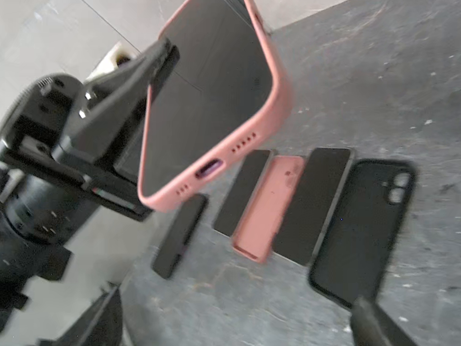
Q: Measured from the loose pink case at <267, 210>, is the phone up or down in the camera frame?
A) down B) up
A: B
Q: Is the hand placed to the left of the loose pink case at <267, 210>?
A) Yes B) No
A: A
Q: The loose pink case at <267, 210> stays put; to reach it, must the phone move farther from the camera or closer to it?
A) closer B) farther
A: B
